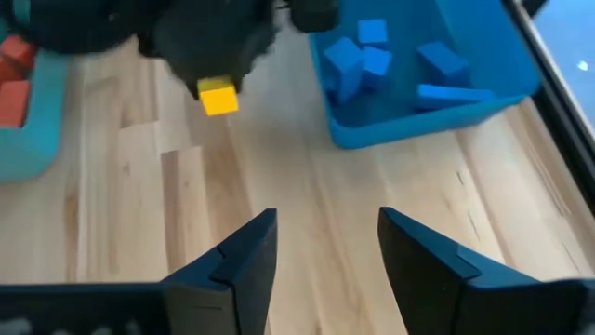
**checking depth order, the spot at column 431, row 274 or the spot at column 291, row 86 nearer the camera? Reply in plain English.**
The spot at column 431, row 274 is in front.

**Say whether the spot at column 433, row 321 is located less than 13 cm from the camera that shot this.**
yes

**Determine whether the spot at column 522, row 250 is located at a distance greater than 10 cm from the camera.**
yes

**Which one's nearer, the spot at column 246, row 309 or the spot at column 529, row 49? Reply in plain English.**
Going with the spot at column 246, row 309.

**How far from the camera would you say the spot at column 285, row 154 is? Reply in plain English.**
The depth is 31.7 cm.

